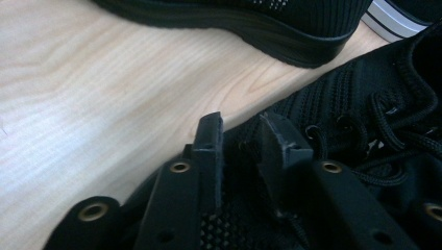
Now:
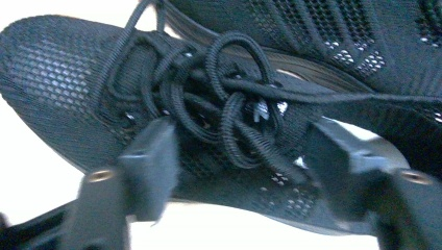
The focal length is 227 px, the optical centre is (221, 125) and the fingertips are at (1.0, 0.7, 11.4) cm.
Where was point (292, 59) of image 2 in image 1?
[220, 13]
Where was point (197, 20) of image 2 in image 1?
out of view
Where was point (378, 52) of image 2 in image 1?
out of view
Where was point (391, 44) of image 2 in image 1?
out of view
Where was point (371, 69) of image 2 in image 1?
[281, 4]
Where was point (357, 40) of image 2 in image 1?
out of view
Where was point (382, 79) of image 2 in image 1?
[293, 12]
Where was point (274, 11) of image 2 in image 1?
out of view
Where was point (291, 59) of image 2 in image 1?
[220, 13]
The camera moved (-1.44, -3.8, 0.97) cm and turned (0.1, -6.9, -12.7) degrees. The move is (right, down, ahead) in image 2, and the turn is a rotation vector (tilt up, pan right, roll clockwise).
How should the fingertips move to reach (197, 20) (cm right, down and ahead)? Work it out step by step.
In image 1: out of view, so can't triangulate
Depth ≈ 17.1 cm
Right of the camera = (x − centre x) × depth / focal length = (197 − 221) × 17.1 / 227 = -1.8 cm
Down from the camera = (y − centre y) × depth / focal length = (20 − 125) × 17.1 / 227 = -7.9 cm
Offset = (right, down, depth) − fingertips = (-1.8, -7.9, 17.1) − (1.0, 0.7, 11.4) = (-2.8, -8.6, 5.7) cm
Between the fingers? no
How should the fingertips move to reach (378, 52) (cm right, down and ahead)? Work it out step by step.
In image 1: out of view, so can't triangulate
Depth ≈ 13.9 cm
Right of the camera ≈ 9.8 cm
Down from the camera ≈ -4.5 cm
Offset = (right, down, depth) − fingertips = (9.8, -4.5, 13.9) − (1.0, 0.7, 11.4) = (8.8, -5.2, 2.5) cm
Between the fingers? no
